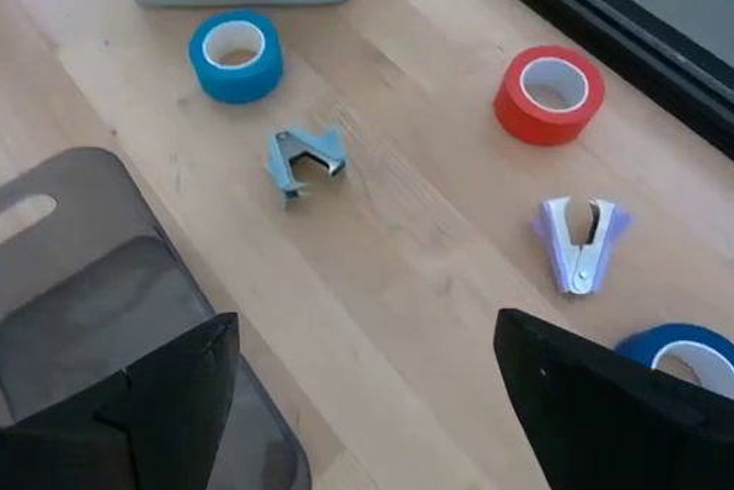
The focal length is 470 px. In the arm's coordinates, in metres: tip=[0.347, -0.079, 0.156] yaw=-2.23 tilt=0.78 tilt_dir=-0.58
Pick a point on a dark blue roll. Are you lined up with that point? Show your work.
Dark blue roll: pixel (675, 358)
Spot straight below the gripper: (365, 403)
Error right in the picture ≈ 0.158 m
Error up in the picture ≈ 0.018 m
Picture right, in the arm's axes = (cos(yaw), sin(yaw)) = (cos(-2.23), sin(-2.23)) = (-0.612, -0.790)
Picture up, in the arm's axes = (-sin(yaw), cos(yaw)) = (0.790, -0.612)
Move = error right · picture right + error up · picture up = 0.158 · (-0.612, -0.790) + 0.018 · (0.790, -0.612) = (-0.082, -0.136) m
Target = tip + move = (0.347, -0.079) + (-0.082, -0.136) = (0.265, -0.215) m
Length of the move = √((-0.082)² + (-0.136)²) = 0.159 m
Lined up (within 0.02 m)? 0.159 ≥ 0.02, so no
